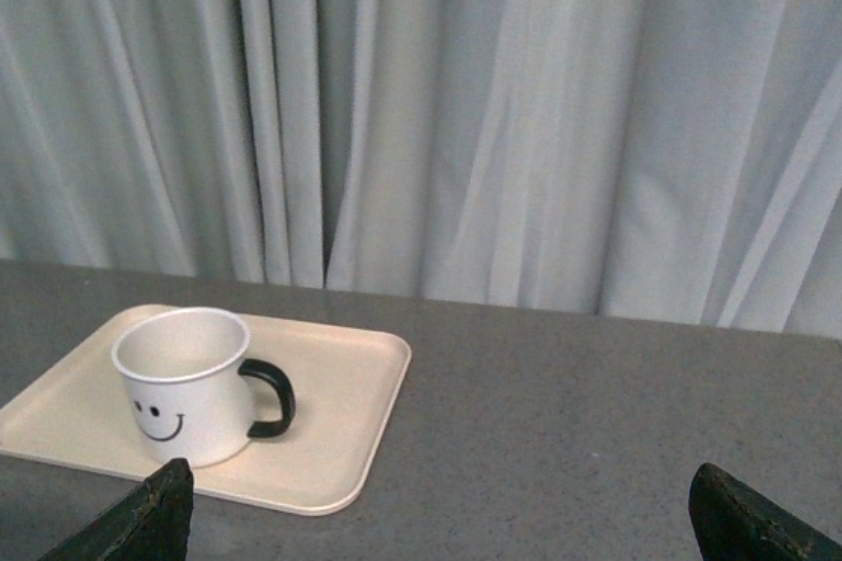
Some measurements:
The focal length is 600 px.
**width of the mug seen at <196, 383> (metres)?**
0.095 m

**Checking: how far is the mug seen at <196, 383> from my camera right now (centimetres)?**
39.4 cm

